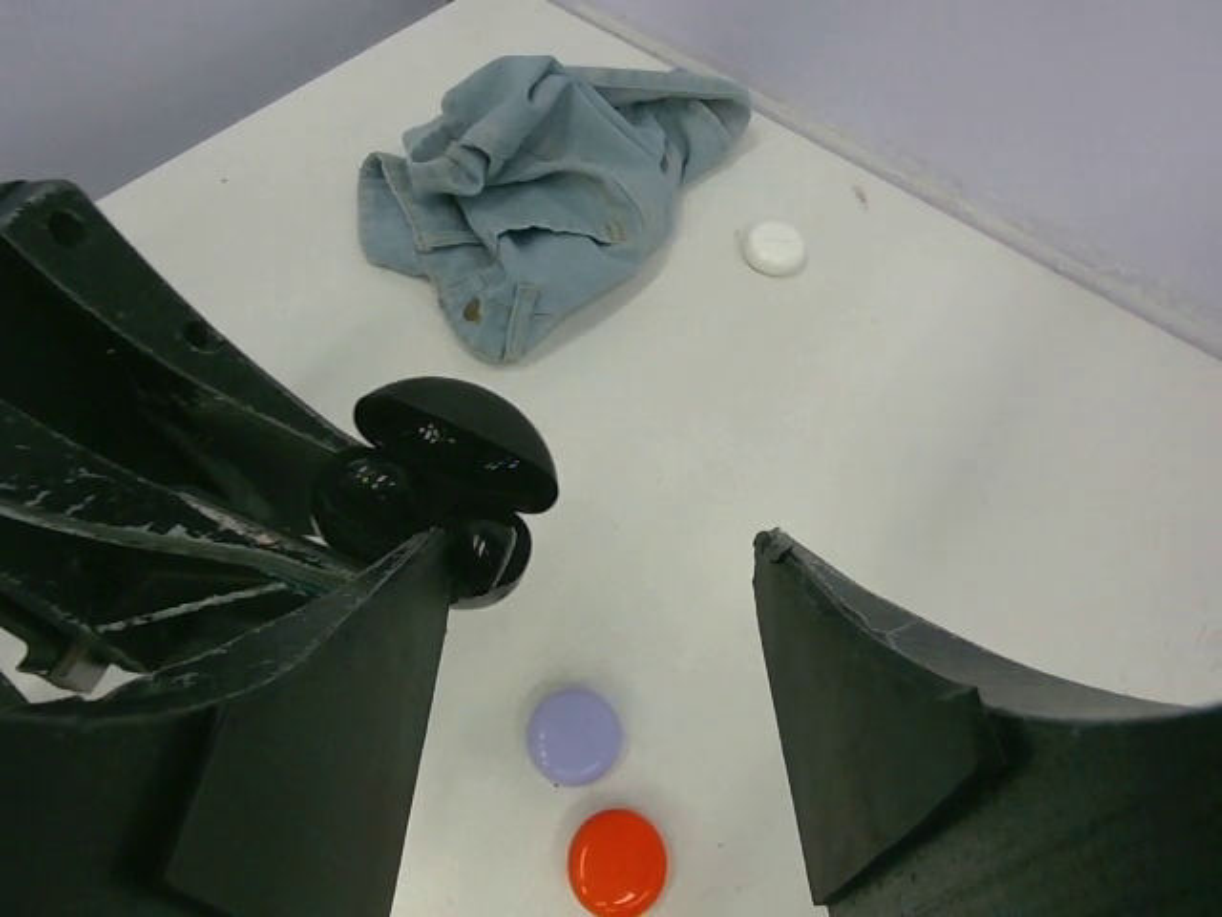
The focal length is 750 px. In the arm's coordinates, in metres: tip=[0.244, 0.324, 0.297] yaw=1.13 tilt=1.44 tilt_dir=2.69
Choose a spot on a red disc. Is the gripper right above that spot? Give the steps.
Red disc: pixel (617, 851)
Spot straight below the gripper: (568, 768)
Gap right in the picture ≈ 0.025 m
Gap up in the picture ≈ -0.038 m
Picture right, in the arm's axes = (cos(yaw), sin(yaw)) = (cos(1.13), sin(1.13)) = (0.427, 0.904)
Picture up, in the arm's axes = (-sin(yaw), cos(yaw)) = (-0.904, 0.427)
Move = gap right * picture right + gap up * picture up = 0.025 * (0.427, 0.904) + (-0.038) * (-0.904, 0.427) = (0.045, 0.006) m
Goal = tip + move = (0.244, 0.324) + (0.045, 0.006) = (0.289, 0.330) m
Distance to move = sqrt(0.045^2 + 0.006^2) = 0.045 m
Lined up (within 0.02 m)? 0.045 >= 0.02, so no
